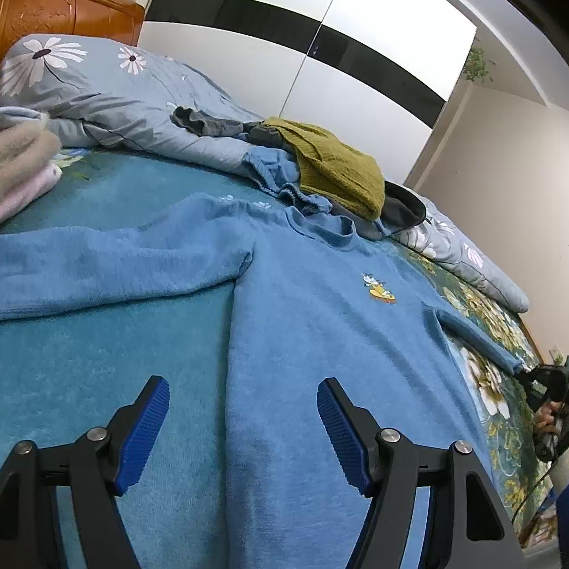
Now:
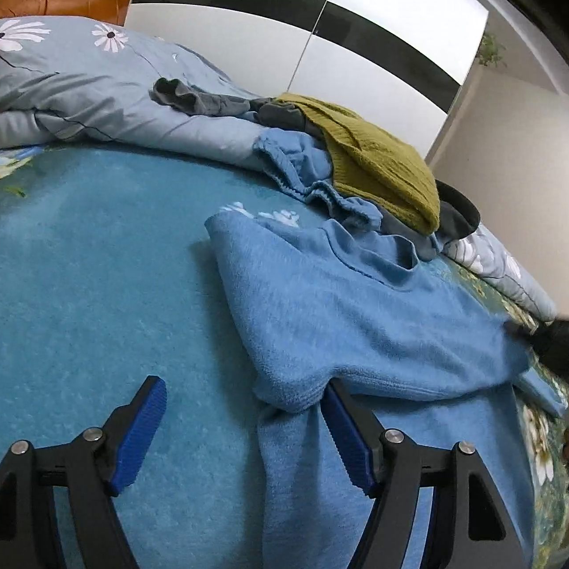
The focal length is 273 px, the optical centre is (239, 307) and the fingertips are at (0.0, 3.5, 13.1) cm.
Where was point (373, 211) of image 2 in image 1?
[323, 202]
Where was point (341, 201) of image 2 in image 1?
[301, 196]
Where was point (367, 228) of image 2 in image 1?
[317, 211]
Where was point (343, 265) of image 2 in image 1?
[295, 232]
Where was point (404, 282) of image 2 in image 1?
[342, 244]
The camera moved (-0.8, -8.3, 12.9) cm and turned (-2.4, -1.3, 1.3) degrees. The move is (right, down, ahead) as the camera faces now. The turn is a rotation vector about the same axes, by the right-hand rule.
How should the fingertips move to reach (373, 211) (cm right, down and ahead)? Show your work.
Same point in image 1: (323, 202)
Lens distortion: too large to triangulate
Depth by eye ≈ 26.5 cm
Right of the camera ≈ 14.9 cm
Down from the camera ≈ -10.7 cm
From the fingertips = (right, down, depth) - fingertips = (14.9, -10.7, 26.5) - (0.0, 3.5, 13.1) = (14.9, -14.2, 13.4) cm
Is that point where the fingertips would close? no
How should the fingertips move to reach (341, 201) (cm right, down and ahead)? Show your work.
Same point in image 1: (301, 196)
Lens distortion: too large to triangulate
Depth by eye ≈ 28.0 cm
Right of the camera ≈ 11.6 cm
Down from the camera ≈ -12.2 cm
From the fingertips = (right, down, depth) - fingertips = (11.6, -12.2, 28.0) - (0.0, 3.5, 13.1) = (11.6, -15.7, 14.9) cm
Is that point where the fingertips would close? no
